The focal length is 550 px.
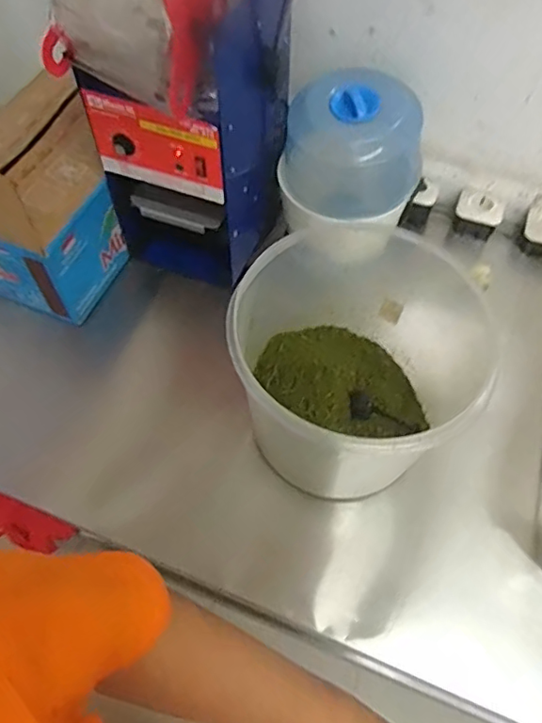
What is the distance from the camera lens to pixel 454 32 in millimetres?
843

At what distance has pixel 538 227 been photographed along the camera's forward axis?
98.0cm

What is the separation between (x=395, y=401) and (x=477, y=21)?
0.572 meters

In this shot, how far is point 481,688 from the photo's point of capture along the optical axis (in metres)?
0.825

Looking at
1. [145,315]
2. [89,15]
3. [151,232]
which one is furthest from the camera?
[145,315]

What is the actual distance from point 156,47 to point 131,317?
0.631 meters

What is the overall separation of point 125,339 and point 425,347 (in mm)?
668

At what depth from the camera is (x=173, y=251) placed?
101.7 centimetres

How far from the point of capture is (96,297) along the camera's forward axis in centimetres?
92.5

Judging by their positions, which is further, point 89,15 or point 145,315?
point 145,315

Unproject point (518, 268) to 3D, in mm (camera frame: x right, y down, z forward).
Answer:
(473, -177, 1057)

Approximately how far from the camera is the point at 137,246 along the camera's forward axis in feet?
3.287

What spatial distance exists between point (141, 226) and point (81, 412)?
0.539 meters

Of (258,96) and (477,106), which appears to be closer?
(258,96)

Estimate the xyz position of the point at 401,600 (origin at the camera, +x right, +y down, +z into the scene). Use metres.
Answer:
(0.213, 0.390, 0.903)

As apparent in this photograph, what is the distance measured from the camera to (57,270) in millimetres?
823

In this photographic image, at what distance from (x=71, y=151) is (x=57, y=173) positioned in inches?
1.80

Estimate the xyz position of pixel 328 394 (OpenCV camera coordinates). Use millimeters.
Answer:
(75, 43, 711)

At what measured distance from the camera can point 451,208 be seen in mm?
1053

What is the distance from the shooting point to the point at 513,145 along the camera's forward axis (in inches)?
37.04

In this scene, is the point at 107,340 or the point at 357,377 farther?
the point at 107,340

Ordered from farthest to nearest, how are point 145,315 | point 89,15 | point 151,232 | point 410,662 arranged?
1. point 145,315
2. point 151,232
3. point 410,662
4. point 89,15

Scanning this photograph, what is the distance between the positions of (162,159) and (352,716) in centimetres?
68.0
